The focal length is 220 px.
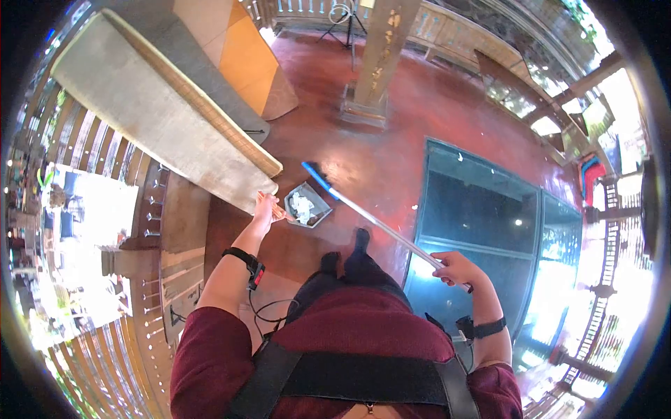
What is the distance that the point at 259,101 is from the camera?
3.656 ft

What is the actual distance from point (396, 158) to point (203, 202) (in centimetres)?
132.6

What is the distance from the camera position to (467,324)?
33.4 centimetres

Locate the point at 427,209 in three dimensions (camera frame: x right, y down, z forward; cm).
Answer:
(64.8, 1.0, 133.3)

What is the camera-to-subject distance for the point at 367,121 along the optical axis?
1164 mm

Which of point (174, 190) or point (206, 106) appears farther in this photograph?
point (174, 190)

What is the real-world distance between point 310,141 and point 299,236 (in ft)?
1.98

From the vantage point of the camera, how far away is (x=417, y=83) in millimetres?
1493

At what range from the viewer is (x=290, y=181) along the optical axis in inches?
50.20

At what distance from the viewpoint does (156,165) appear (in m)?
0.79

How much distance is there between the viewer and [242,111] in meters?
1.03

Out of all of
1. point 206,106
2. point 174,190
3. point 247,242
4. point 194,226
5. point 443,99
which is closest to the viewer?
point 247,242

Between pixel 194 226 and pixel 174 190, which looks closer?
pixel 174 190

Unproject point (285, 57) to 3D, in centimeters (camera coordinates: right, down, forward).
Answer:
(-35.4, -117.4, 134.5)

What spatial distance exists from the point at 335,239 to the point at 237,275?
929mm

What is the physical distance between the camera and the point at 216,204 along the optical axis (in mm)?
1398

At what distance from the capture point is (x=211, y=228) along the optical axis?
1.34 meters

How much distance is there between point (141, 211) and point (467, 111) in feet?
8.00

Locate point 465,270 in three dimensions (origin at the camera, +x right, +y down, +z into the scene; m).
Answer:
(0.280, 0.129, 0.366)

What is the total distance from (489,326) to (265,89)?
4.445 ft

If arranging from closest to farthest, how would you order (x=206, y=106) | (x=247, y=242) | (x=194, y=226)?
(x=247, y=242) → (x=206, y=106) → (x=194, y=226)

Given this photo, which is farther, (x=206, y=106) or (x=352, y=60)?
(x=352, y=60)

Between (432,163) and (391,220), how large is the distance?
0.50m
